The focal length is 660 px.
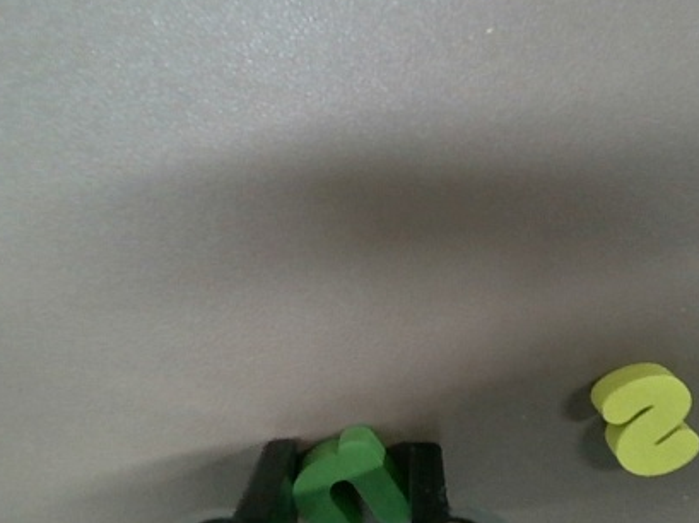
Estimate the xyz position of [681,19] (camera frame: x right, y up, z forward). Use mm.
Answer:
(70, 51, 133)

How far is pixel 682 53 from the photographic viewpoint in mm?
135

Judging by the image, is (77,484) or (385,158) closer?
(385,158)

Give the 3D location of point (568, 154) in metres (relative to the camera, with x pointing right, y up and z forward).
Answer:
(0.048, 0.023, 0.141)

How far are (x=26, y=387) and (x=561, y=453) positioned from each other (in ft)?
0.414

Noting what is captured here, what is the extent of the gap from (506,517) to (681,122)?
101 mm

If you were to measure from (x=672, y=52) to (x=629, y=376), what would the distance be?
72mm

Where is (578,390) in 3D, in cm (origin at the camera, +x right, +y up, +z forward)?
(5.4, -3.0, 15.3)

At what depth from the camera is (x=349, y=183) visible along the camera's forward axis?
14.4cm

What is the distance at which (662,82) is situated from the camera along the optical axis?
0.447 ft

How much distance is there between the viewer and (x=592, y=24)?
5.28 inches

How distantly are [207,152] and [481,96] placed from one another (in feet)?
0.197

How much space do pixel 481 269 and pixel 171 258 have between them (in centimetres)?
6.9

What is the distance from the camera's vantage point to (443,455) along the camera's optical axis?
0.519ft

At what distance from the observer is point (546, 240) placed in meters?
0.145

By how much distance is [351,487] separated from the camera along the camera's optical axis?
16.4 cm

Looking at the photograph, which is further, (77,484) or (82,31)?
(77,484)

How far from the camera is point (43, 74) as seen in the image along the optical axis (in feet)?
0.465

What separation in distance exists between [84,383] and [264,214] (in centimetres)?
5.8

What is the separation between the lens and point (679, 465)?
14.9 centimetres
